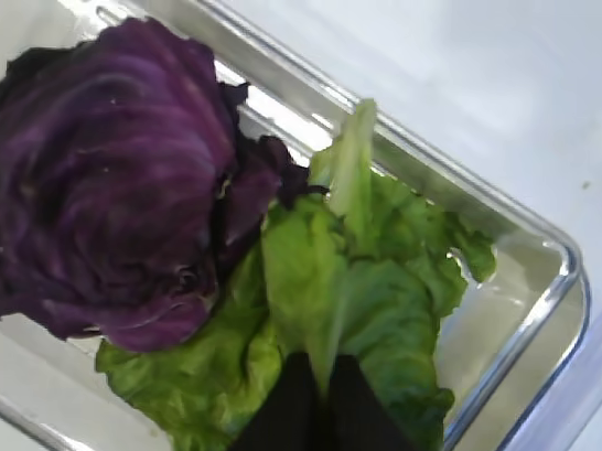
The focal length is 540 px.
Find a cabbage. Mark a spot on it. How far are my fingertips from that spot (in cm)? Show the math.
Where the fingertips would meet: pixel (323, 396), depth ≈ 11.9 cm
Cabbage: pixel (120, 192), depth ≈ 16.5 cm
Ahead = object depth − fingertip depth = 16.5 − 11.9 = 4.6 cm
Right of the fingertips ≈ -6.2 cm
Down from the fingertips ≈ -5.0 cm
Total distance = √(ahead² + right² + down²) = √(4.6² + (-6.2)² + (-5.0)²) = 9.2 cm
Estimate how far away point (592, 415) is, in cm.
20.8
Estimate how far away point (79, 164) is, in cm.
16.3
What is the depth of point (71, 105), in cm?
16.1
